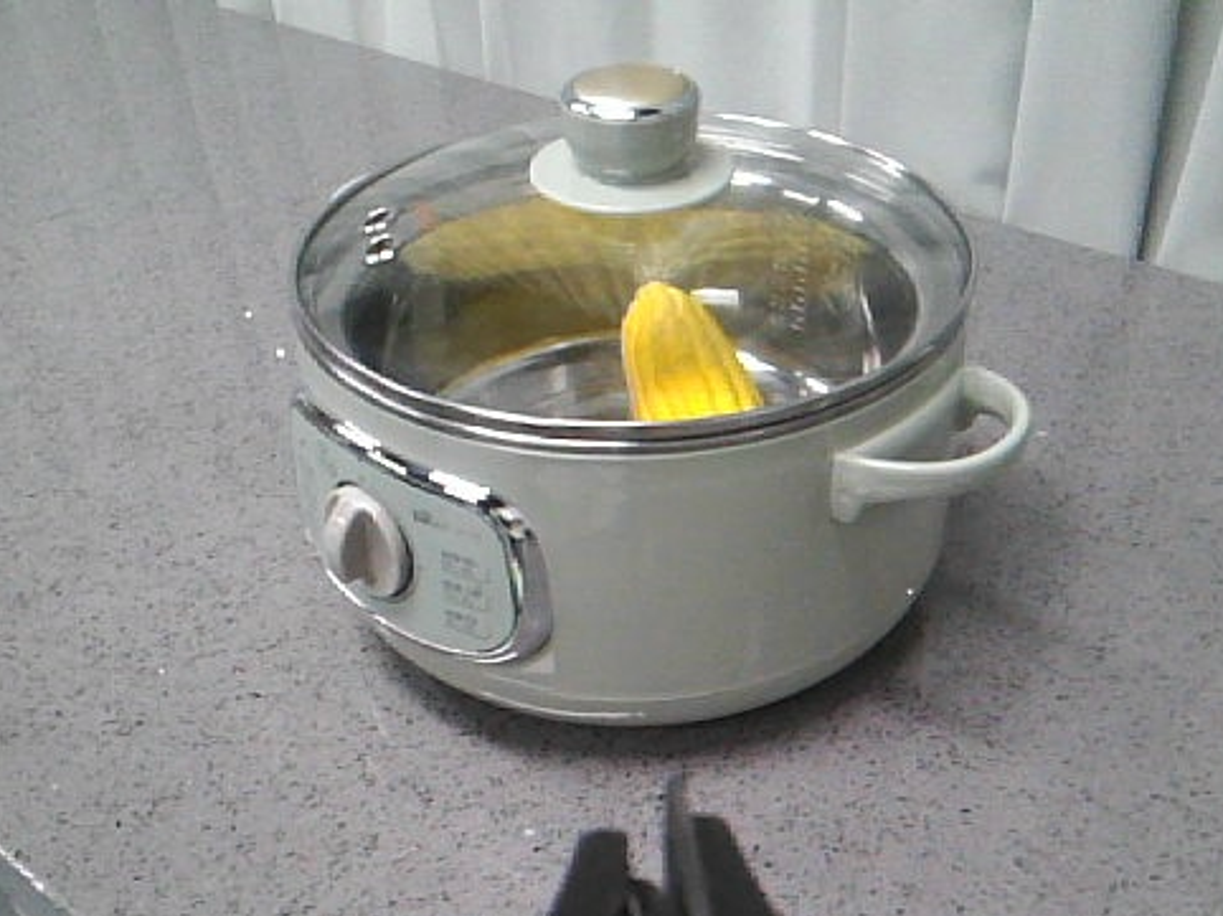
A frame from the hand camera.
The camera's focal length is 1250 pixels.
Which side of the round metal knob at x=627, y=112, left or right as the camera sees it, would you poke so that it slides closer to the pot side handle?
left
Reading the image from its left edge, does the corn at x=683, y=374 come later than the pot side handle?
no
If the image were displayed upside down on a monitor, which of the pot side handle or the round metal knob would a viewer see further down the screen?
the round metal knob
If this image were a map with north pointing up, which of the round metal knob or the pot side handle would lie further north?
the round metal knob
